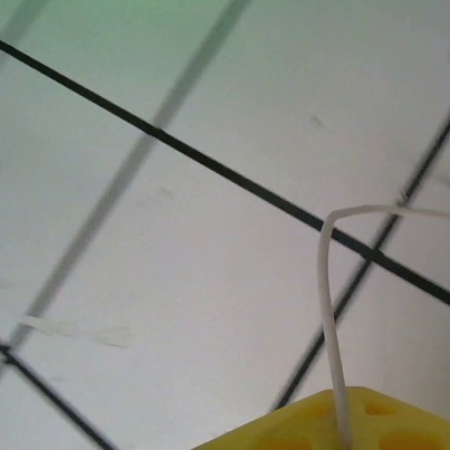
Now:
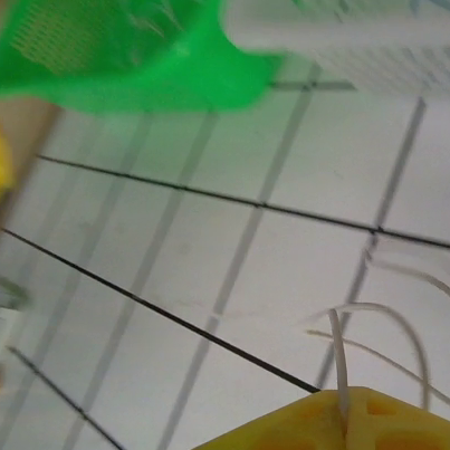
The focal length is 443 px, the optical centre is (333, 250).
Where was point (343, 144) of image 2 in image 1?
[336, 62]
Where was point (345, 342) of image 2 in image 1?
out of view
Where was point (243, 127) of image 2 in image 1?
out of view
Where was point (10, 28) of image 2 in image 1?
out of view
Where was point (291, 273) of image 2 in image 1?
[191, 284]
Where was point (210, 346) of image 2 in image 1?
[9, 376]
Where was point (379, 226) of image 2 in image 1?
[379, 247]
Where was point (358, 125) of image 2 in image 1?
[373, 34]
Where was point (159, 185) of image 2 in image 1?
out of view
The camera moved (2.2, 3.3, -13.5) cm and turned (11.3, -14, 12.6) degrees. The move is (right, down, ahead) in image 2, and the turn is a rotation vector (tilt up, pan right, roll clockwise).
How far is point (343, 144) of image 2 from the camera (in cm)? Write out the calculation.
Match in image 1: (336, 62)
Lens distortion: small
Corrected for the turn = (336, 62) rotated by (-11.3, 14, -12.6) degrees = (412, 147)
Shift in x = 412 - 343 = 69 px
Pixels from centre = 412 - 333 = 79 px
Depth = (focal length · move right - pixels from centre · move ahead) / shift = (443 · 2.2 - 79 · (-13.5)) / 69 = (974.6 - (-1066.5)) / 69 = 2041.1 / 69 = 29.6 cm
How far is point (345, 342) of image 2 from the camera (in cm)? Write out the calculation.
Match in image 1: out of view, so can't triangulate
Depth by eye ≈ 25.2 cm
